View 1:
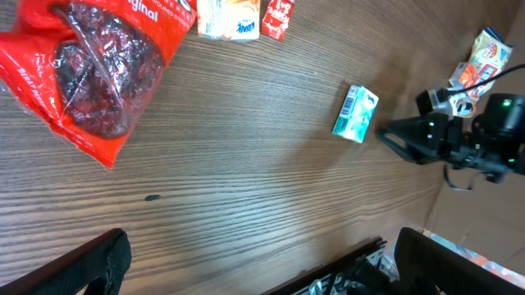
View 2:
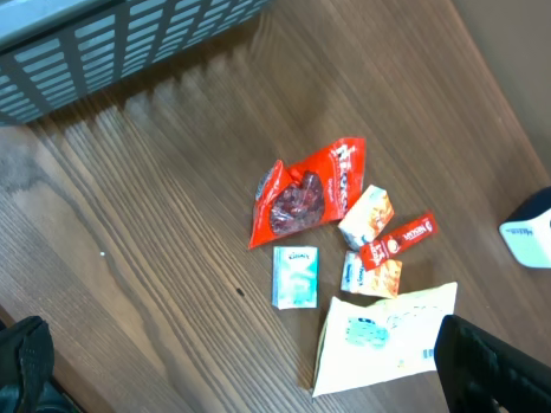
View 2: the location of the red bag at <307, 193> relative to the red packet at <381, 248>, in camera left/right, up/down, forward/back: 10.5 cm to the left, 7.1 cm up and 5.5 cm back
